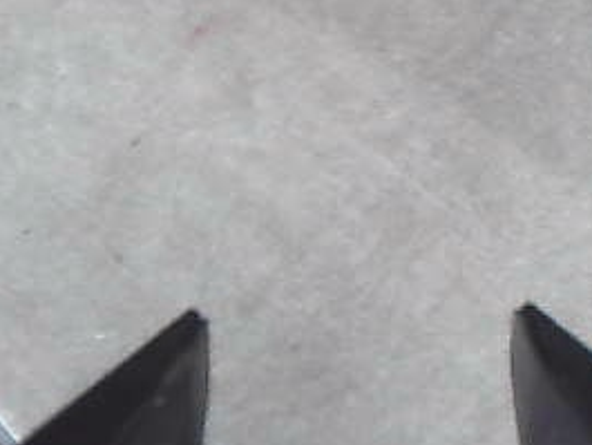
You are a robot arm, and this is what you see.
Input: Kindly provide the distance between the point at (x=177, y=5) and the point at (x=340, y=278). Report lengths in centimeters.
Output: 13.4 cm.
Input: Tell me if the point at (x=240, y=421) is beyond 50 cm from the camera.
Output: No.
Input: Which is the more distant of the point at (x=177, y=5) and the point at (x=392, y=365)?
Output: The point at (x=177, y=5).
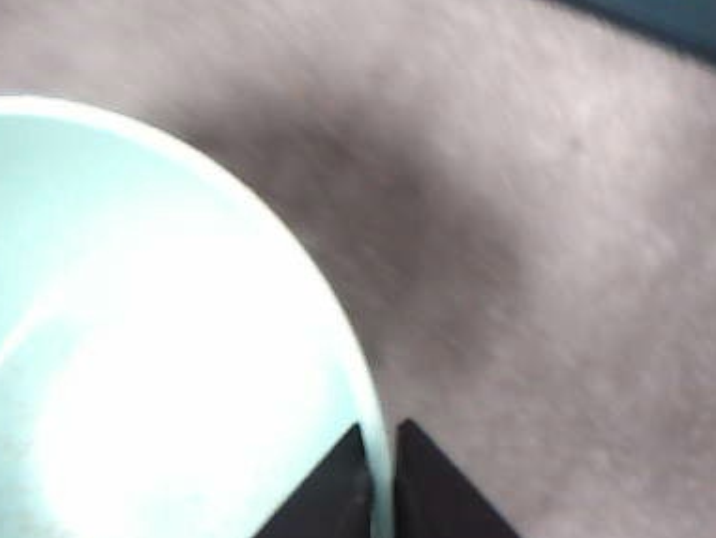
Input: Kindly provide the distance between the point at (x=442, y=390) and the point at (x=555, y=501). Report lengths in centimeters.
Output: 2.9 cm.
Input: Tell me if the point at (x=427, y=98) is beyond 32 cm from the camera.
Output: No.
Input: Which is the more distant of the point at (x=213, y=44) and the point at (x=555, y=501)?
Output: The point at (x=213, y=44).
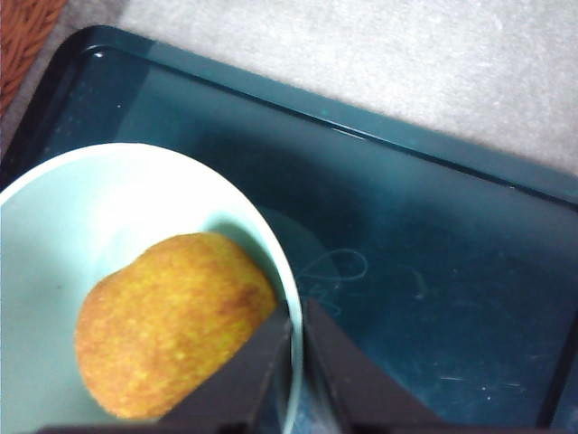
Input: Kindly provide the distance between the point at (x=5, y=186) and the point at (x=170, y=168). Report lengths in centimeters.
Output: 12.2 cm.
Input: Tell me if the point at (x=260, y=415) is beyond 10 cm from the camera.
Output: No.
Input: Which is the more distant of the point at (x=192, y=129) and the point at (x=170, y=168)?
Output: The point at (x=192, y=129).
